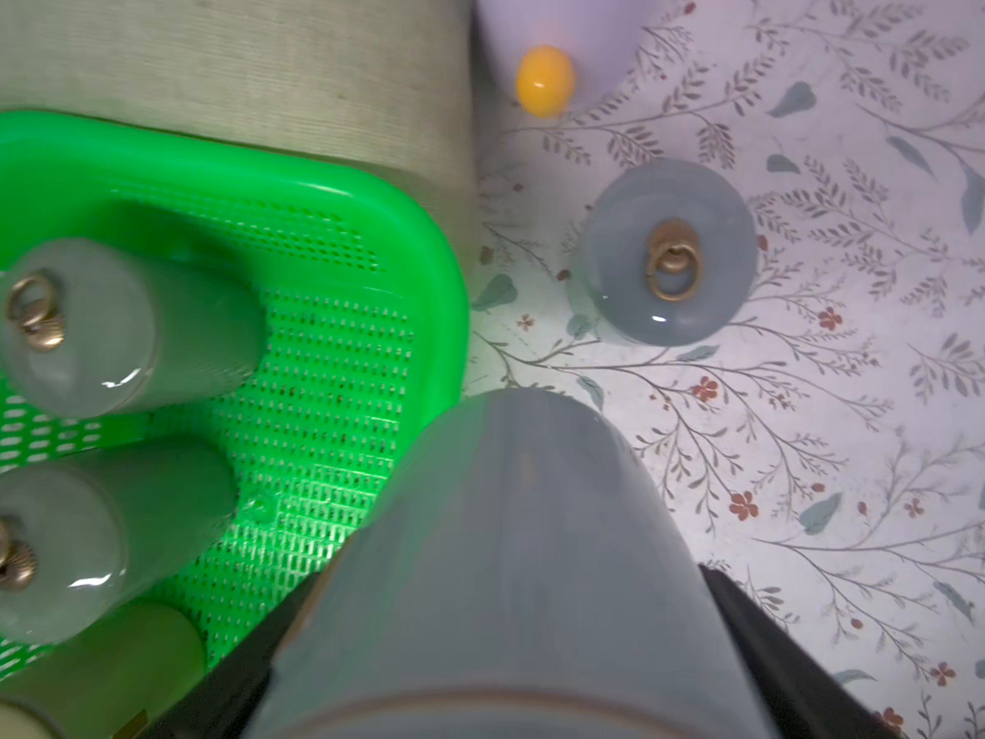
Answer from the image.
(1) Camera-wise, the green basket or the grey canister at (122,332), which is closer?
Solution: the grey canister
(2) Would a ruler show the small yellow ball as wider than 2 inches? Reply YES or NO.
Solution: NO
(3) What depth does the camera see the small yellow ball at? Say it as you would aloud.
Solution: eight inches
